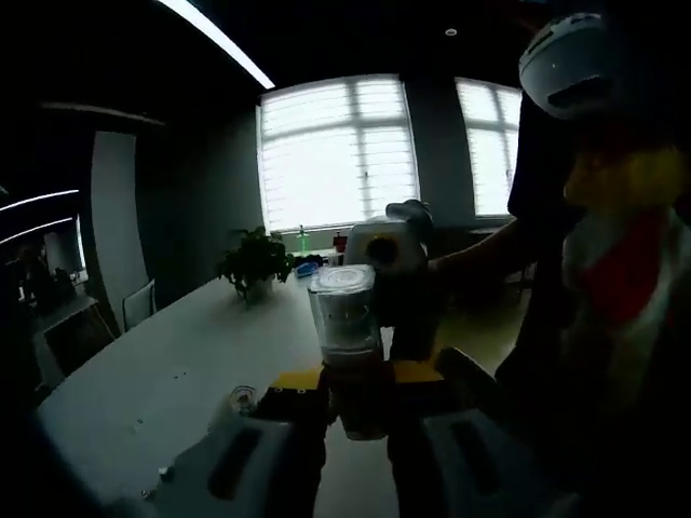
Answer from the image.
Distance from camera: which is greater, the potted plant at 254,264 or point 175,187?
Point 175,187.

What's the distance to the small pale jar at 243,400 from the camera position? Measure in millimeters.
The depth is 243 millimeters.

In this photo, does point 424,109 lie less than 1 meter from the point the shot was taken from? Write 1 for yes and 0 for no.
0

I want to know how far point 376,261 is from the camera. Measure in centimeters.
The camera is 20.0 centimeters from point 376,261.

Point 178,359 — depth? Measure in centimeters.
Roughly 53.2 centimeters from the viewpoint.

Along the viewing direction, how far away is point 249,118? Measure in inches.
Estimated at 87.0 inches.

